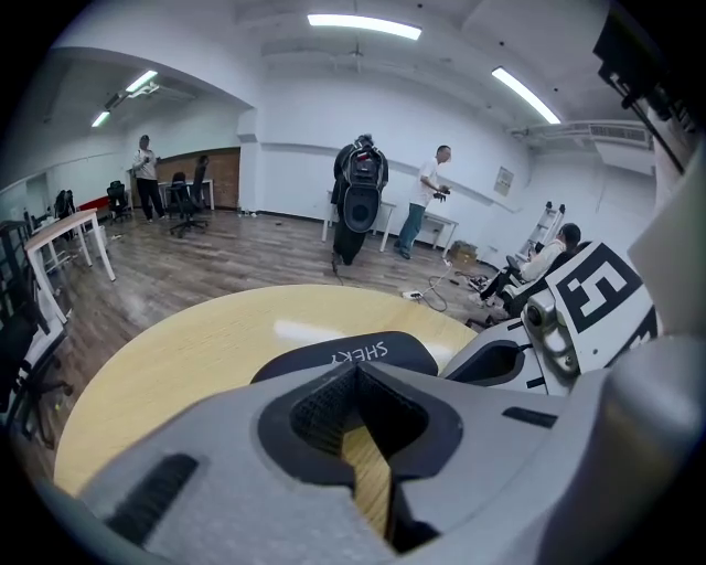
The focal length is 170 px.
The surface at (404, 317) and the surface at (496, 214) are 4.20 meters apart.
Between the surface at (318, 195) and the surface at (434, 284), the more distant from the lens is the surface at (318, 195).
Of the surface at (496, 214) and the surface at (332, 268), the one farther from the camera is the surface at (496, 214).
The surface at (404, 317) sits 0.25 meters from the camera.
Of the surface at (230, 221) and the surface at (458, 231), the one nearer the lens is the surface at (230, 221).
Between the surface at (230, 221) and the surface at (332, 268), the distance is 2.45 meters.
